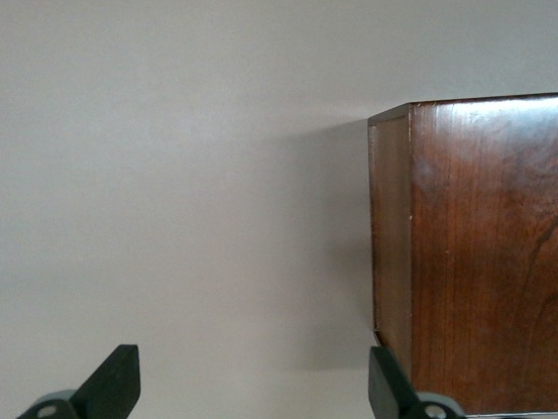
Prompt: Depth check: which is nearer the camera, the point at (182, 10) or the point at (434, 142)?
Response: point at (434, 142)

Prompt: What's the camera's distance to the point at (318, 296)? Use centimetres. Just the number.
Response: 62.9

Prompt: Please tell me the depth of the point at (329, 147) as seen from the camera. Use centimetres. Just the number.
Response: 59.4

